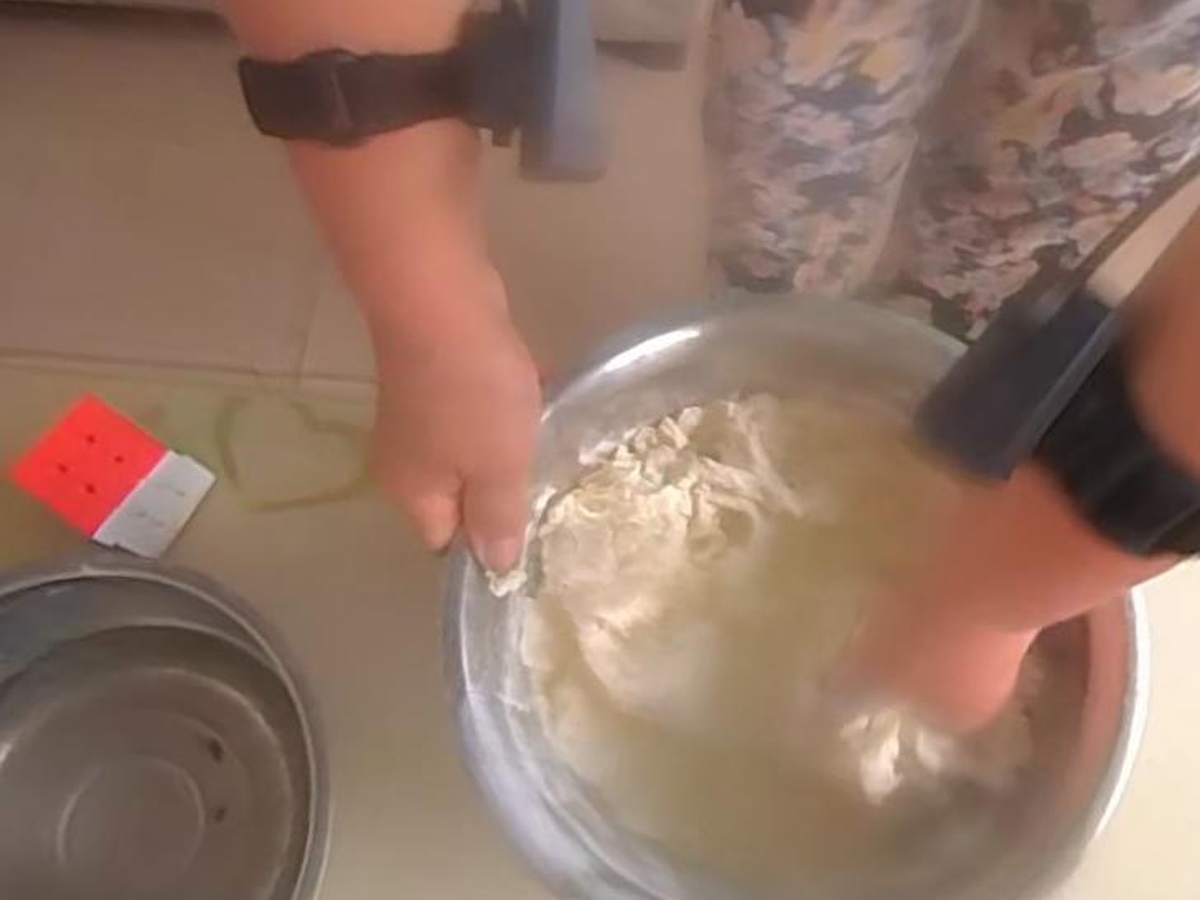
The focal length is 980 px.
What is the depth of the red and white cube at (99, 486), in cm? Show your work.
Opposite edges: (41, 434), (185, 528)
Physical span ≈ 8.7 cm
Span in pixels = √((185 − 41)² + (528 − 434)²) = 172 px
Depth = focal length × physical span ÷ span in pixels = 980 × 8.7 ÷ 172 = 49.6 cm
